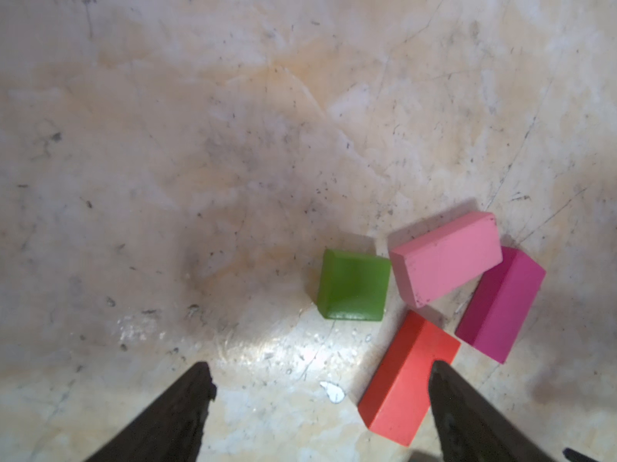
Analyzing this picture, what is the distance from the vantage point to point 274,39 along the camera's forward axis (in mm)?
115

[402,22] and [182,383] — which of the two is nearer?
[182,383]

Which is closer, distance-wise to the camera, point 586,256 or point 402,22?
point 402,22

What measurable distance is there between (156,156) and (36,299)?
2.67 inches

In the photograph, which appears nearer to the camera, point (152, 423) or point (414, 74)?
point (152, 423)

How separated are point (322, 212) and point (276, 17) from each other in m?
0.084

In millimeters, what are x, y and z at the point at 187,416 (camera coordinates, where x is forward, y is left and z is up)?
(82, 37, -54)

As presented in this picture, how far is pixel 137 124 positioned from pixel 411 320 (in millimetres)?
156

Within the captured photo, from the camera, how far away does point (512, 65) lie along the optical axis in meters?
0.150

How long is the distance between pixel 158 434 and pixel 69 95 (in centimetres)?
11.3

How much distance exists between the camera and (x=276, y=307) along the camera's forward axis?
0.128 metres

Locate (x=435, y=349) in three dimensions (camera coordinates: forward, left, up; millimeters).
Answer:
(138, -69, -59)

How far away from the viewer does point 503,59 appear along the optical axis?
0.484ft

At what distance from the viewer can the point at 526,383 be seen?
0.181 metres

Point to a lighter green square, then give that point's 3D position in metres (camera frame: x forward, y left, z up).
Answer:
(353, 285), at (0.121, -0.021, -0.024)

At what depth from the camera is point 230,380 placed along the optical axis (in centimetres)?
12.6

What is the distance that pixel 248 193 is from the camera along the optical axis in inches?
4.69

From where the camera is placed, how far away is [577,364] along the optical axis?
19.4 centimetres
